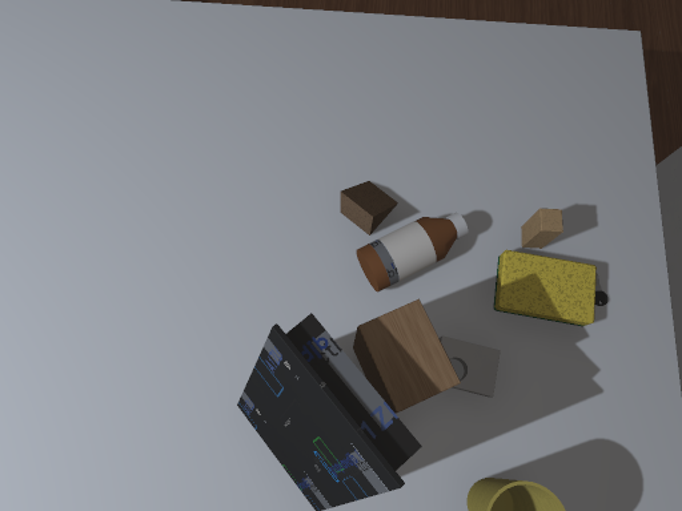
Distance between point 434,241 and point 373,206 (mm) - 82 mm
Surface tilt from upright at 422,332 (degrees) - 90°
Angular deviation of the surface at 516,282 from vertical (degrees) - 90°
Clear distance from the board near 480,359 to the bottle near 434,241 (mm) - 78 mm
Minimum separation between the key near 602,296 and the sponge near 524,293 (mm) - 6 mm
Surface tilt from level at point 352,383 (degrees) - 0°
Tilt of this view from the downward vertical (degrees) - 17°
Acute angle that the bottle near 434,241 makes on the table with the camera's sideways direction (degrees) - 27°
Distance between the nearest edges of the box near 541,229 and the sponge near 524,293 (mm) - 15 mm
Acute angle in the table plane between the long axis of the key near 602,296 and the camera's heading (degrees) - 1°
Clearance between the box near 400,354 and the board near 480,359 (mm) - 7 mm
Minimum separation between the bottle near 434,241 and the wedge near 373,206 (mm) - 16 mm
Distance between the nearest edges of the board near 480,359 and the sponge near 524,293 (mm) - 48 mm
